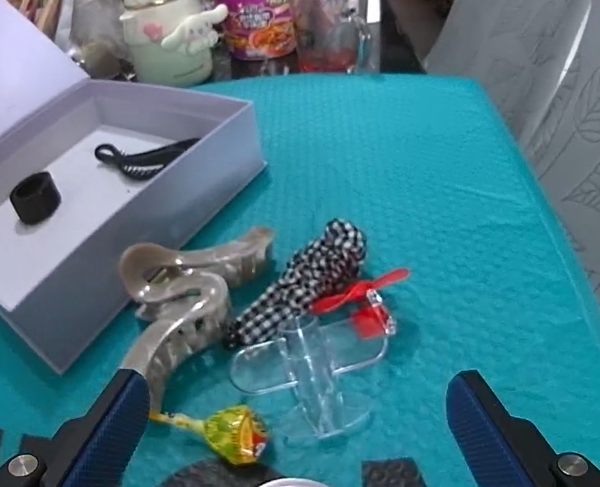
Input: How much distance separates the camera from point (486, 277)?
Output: About 23.8cm
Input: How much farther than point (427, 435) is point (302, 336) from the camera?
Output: About 3.6cm
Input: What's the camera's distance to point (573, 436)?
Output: About 16.2cm
